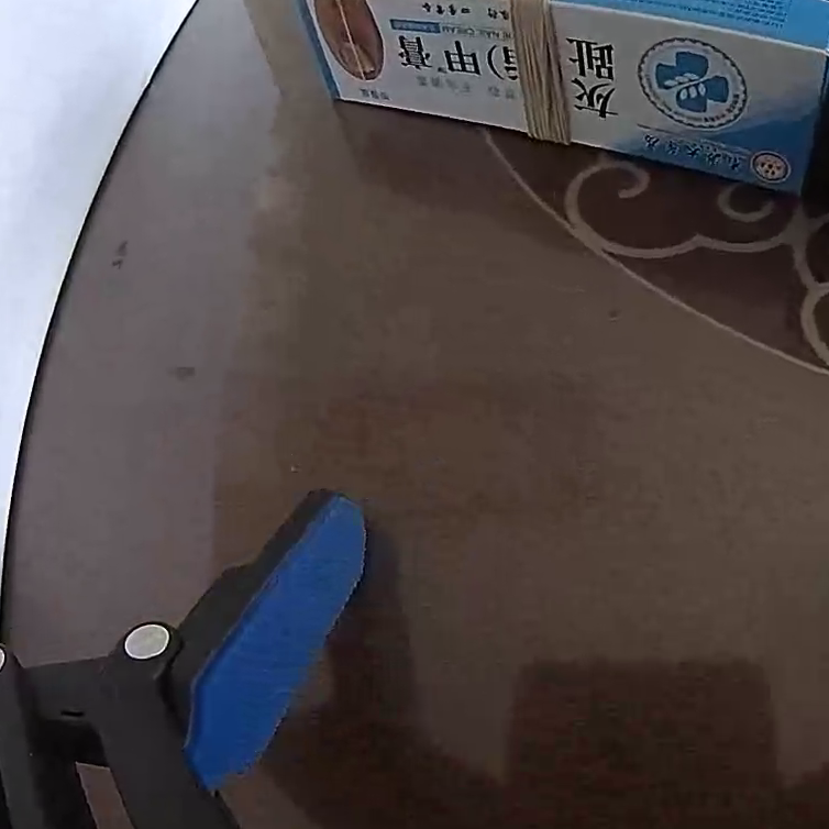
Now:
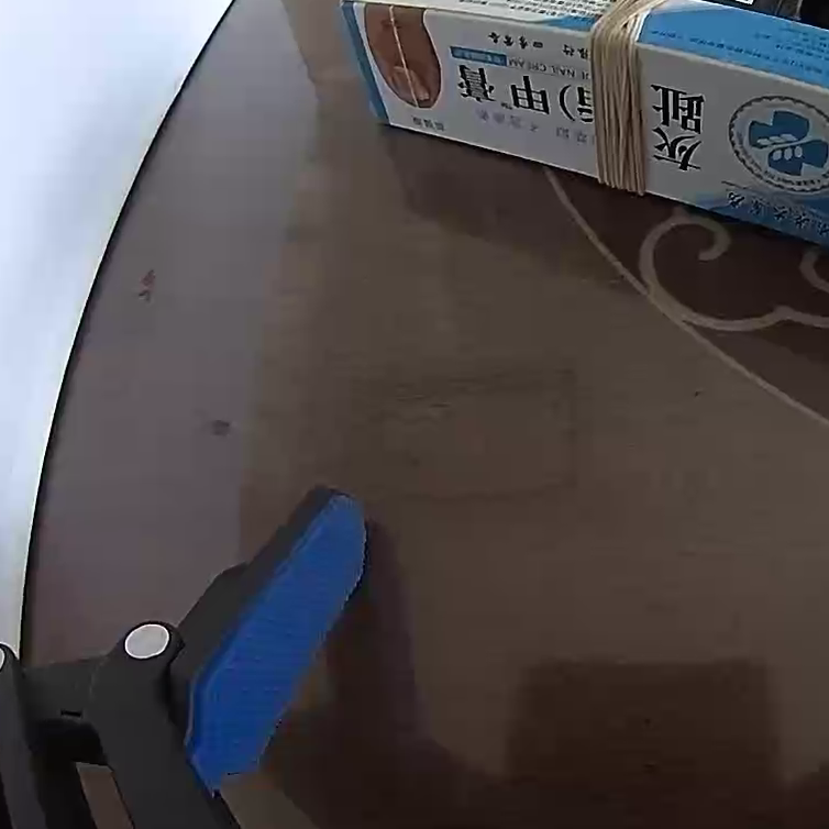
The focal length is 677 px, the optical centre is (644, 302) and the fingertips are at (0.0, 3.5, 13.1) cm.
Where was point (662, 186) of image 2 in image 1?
[585, 134]
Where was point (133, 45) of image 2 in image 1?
[96, 45]
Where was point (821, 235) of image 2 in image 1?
[734, 169]
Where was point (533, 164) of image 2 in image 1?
[470, 124]
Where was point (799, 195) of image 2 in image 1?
[708, 131]
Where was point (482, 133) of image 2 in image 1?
[423, 99]
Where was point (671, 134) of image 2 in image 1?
[588, 84]
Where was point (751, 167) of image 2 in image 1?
[662, 108]
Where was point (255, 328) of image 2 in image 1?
[223, 291]
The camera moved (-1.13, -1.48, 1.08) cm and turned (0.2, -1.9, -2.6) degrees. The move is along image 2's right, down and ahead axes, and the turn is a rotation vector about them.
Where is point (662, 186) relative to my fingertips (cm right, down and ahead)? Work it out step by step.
In image 1: (585, 134)
Lens distortion: small
Corrected for the turn = (585, 134) rotated by (-0.2, 1.9, 2.6) degrees = (615, 135)
Shift in y = 135 - 186 = -51 px
Pixels from centre = 135 - 302 = -167 px
Depth = (focal length × move down - pixels from centre × move ahead) / shift = (677 × (-1.48) - (-167) × 1.08) / (-51) = (-1001.96 - (-180.36)) / (-51) = -821.6 / (-51) = 16.1 cm
Right of the camera = (x - centre x) × depth / focal length = (662 - 644) × 16.1 / 677 = 0.4 cm
Down from the camera = (y - centre y) × depth / focal length = (186 - 302) × 16.1 / 677 = -2.8 cm
Offset = (right, down, depth) - fingertips = (0.4, -2.8, 16.1) - (0.0, 3.5, 13.1) = (0.4, -6.3, 3.0) cm
Is that point where the fingertips would close? no
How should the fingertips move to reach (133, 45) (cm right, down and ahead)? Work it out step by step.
In image 1: (96, 45)
Lens distortion: too large to triangulate
Estimated depth ≈ 16.1 cm
Right of the camera ≈ -16.5 cm
Down from the camera ≈ -8.3 cm
Offset = (right, down, depth) - fingertips = (-16.5, -8.3, 16.1) - (0.0, 3.5, 13.1) = (-16.5, -11.8, 3.0) cm
Is that point where the fingertips would close? no
